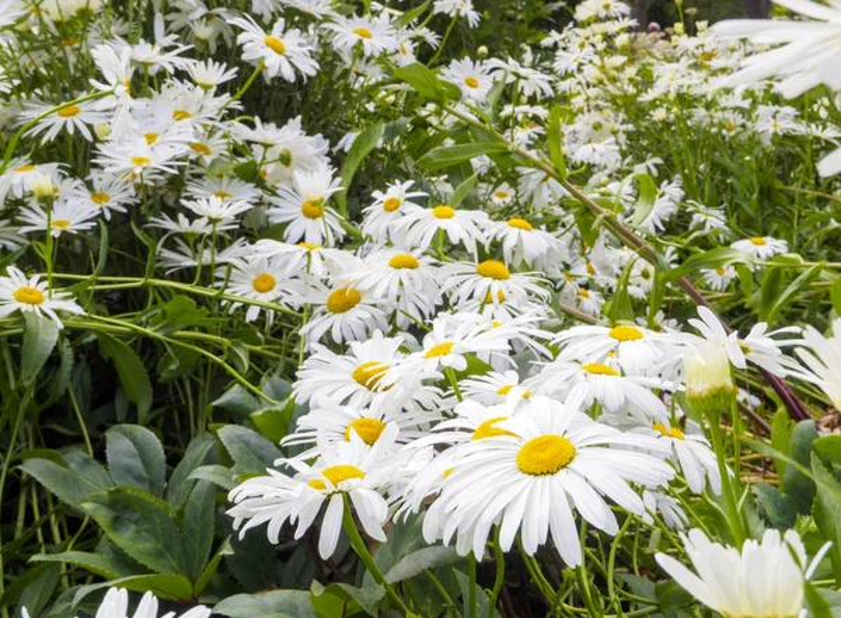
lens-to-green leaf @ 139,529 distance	712 mm
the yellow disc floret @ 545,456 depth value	534 mm
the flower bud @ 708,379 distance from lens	487 mm
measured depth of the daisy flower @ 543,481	524 mm
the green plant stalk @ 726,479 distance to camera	468 mm
